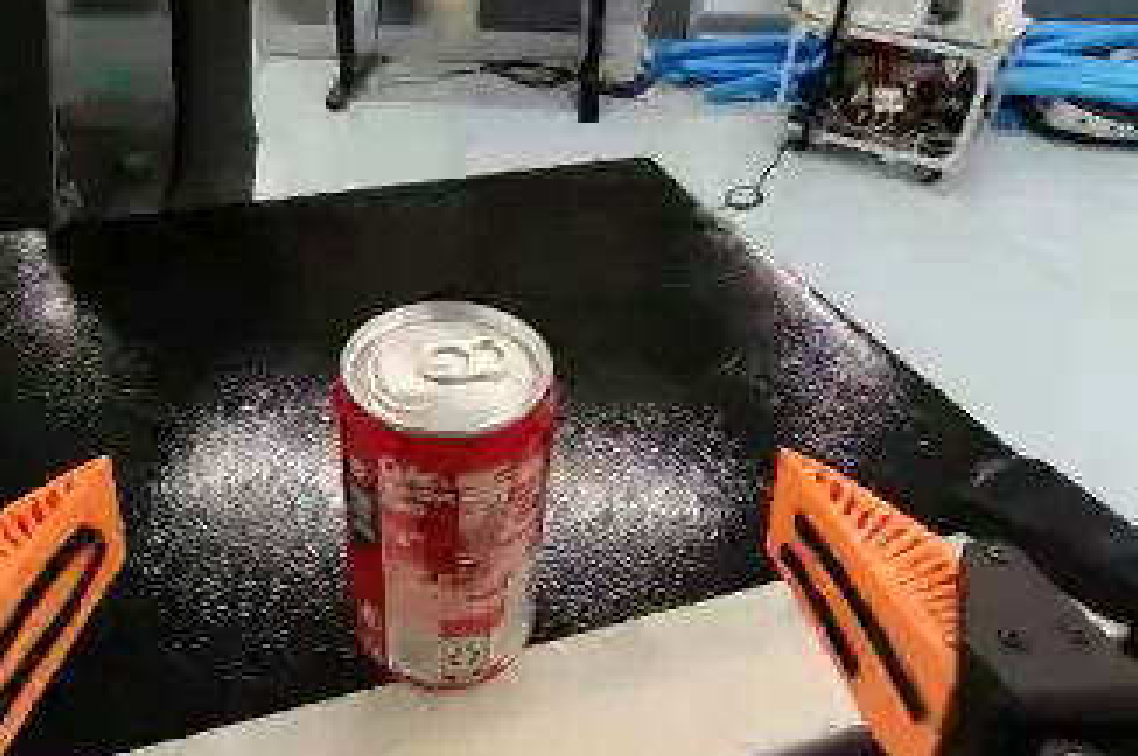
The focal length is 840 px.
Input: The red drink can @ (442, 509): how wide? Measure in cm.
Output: approximately 5.2cm
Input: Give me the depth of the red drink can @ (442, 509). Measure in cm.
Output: approximately 20.9cm
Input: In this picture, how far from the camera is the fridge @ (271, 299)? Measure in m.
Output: approximately 0.434m
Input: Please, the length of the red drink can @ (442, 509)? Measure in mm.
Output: approximately 113mm
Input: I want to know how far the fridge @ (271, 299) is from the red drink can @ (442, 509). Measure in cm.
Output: approximately 24.8cm
